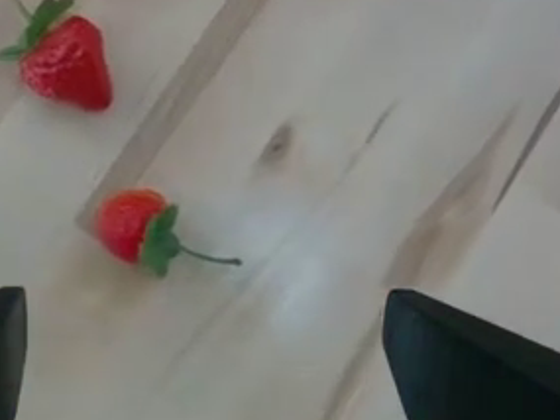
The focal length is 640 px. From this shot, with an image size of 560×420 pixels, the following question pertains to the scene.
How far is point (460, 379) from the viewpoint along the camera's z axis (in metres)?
0.09

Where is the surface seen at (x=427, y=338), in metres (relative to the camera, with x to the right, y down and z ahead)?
(0.021, 0.019, 0.099)

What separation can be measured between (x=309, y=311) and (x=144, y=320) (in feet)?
0.20

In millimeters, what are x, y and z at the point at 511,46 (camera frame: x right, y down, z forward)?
(90, -65, 275)

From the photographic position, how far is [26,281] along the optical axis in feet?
0.73

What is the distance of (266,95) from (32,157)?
92mm

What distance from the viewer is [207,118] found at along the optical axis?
0.24 m

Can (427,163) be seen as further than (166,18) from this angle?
Yes

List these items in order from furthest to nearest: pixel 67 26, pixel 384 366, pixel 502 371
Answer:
pixel 384 366, pixel 67 26, pixel 502 371

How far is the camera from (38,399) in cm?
22.0

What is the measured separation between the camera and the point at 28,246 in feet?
0.73

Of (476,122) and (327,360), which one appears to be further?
(476,122)

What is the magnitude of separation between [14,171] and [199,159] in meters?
0.07

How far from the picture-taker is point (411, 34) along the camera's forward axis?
0.869 ft

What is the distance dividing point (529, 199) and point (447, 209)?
34mm

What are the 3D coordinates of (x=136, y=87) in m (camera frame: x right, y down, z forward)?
(-0.055, -0.047, 0.236)

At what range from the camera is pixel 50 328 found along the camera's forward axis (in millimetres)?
223

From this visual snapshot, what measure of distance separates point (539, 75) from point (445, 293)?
0.313ft

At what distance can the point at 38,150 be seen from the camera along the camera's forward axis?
226 mm

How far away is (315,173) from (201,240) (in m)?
0.05

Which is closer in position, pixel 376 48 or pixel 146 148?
pixel 146 148

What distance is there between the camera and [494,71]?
27.2 centimetres

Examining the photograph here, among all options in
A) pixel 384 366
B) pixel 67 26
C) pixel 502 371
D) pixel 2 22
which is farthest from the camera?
pixel 384 366
